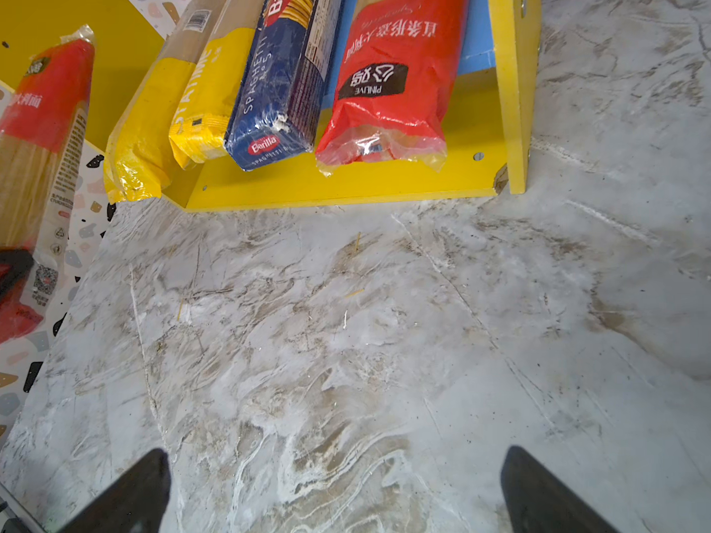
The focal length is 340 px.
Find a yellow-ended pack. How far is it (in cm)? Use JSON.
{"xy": [201, 121], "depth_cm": 28.0}
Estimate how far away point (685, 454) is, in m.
0.199
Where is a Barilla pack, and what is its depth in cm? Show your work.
Position in the image: (271, 133)
Opposite edges: (248, 62), (326, 78)
Span in pixels = sqrt((326 - 248)^2 + (78 - 62)^2) = 80 px
Physical span ≈ 6.0 cm
Distance = focal length * physical span / span in pixels = 340 * 6.0 / 80 = 25.5 cm
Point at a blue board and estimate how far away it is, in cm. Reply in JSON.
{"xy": [479, 41], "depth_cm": 21.0}
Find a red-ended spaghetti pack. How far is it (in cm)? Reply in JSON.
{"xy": [399, 69], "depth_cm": 18.4}
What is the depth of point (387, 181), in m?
0.378
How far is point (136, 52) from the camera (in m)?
0.490
